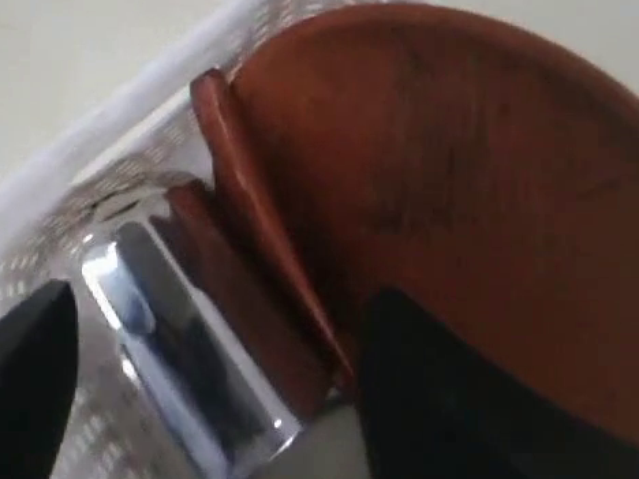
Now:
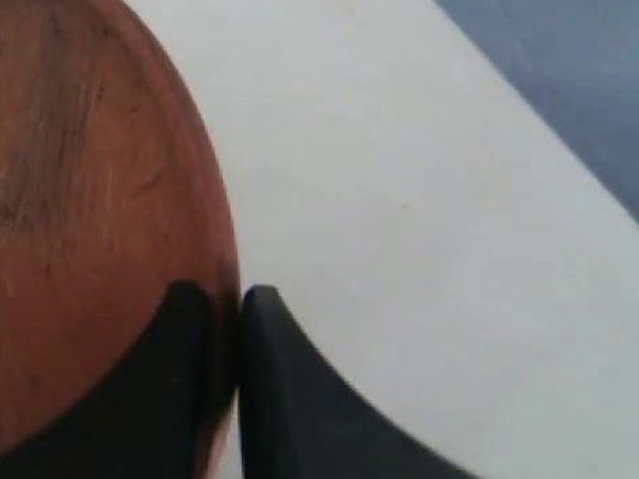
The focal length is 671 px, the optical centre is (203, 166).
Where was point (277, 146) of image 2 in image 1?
out of view
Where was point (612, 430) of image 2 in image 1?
out of view
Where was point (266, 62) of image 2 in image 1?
out of view
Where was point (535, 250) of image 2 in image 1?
out of view
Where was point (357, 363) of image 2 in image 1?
out of view
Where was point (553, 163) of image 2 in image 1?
out of view
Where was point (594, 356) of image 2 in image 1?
out of view
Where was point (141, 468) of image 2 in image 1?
on the gripper
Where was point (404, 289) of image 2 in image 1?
out of view
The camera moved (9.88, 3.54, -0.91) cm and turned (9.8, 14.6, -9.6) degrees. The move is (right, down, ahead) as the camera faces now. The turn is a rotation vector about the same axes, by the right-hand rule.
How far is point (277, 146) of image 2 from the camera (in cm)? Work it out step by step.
In image 1: out of view, so can't triangulate
Estimated depth ≈ 29.5 cm
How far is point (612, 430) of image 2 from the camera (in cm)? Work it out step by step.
In image 1: out of view, so can't triangulate
Estimated depth ≈ 31.1 cm
